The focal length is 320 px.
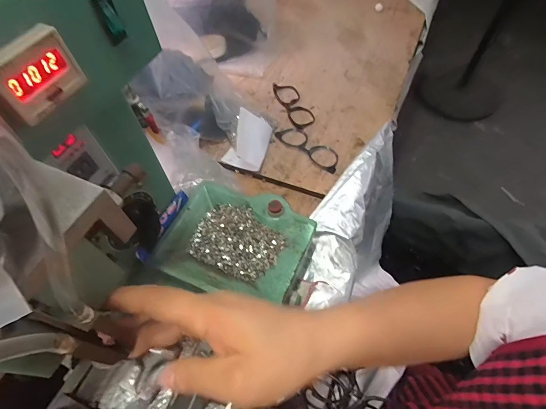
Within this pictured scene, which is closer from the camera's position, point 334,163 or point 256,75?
point 334,163

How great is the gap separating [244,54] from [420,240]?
3.606 ft

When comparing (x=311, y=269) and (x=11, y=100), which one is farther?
(x=311, y=269)

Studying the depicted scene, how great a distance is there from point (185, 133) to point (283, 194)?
22.0 cm

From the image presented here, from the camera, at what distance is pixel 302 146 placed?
0.691 metres

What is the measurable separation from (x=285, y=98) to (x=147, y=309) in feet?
2.400

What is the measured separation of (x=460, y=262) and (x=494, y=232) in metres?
0.191

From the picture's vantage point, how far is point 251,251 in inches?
18.43

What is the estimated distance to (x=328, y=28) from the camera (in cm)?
128.2

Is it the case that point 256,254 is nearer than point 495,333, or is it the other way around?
point 495,333

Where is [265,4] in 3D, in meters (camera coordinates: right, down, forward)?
(-0.025, -0.623, 1.009)

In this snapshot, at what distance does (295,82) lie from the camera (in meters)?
0.903

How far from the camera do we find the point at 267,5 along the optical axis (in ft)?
3.320

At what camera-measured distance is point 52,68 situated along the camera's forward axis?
19.2cm

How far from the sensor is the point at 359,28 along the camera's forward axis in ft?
4.235

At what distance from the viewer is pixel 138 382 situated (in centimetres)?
25.7

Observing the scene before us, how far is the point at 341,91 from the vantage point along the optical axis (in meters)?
0.899

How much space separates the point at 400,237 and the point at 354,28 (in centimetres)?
92.6

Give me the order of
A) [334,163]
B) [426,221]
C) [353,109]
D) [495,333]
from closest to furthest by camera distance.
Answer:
[495,333] → [334,163] → [353,109] → [426,221]

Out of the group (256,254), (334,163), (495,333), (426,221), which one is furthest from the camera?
(426,221)

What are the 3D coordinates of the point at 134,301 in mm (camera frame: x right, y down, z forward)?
(-89, 63, 209)

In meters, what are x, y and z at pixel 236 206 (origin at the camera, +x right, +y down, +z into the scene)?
(-0.059, 0.003, 0.513)

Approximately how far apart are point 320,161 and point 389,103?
0.394m
